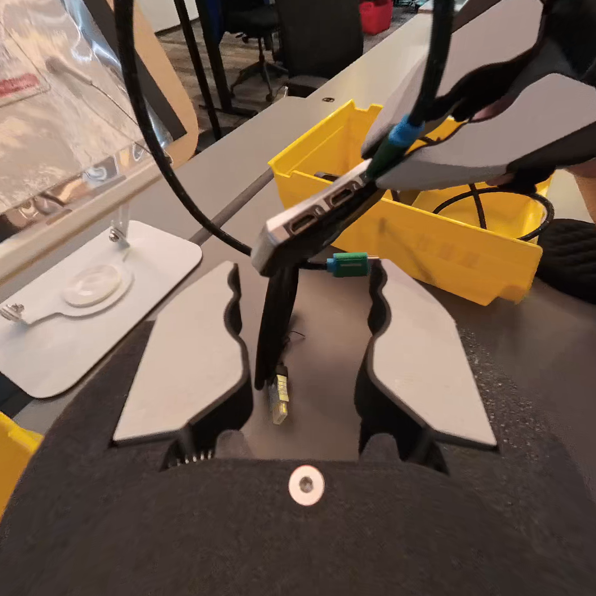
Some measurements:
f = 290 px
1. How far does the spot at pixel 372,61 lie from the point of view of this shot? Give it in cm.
91 cm
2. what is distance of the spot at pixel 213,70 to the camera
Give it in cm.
212 cm
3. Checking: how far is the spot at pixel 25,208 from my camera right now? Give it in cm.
21 cm
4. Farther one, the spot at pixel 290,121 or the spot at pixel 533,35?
the spot at pixel 290,121
